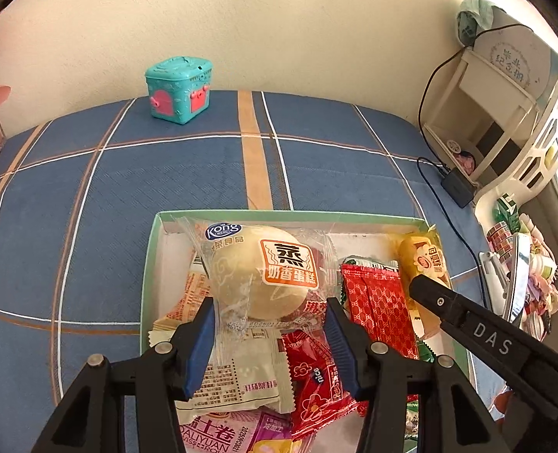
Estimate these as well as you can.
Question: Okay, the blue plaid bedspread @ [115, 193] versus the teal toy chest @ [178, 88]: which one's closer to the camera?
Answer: blue plaid bedspread

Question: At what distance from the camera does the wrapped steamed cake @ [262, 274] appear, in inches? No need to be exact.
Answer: 4

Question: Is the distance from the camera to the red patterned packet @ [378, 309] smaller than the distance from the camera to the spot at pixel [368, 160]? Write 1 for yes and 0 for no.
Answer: 1

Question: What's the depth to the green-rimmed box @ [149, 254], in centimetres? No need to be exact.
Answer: 16

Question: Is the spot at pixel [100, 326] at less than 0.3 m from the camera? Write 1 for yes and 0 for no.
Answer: 1

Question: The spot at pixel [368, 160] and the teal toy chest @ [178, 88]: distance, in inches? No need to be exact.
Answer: 11

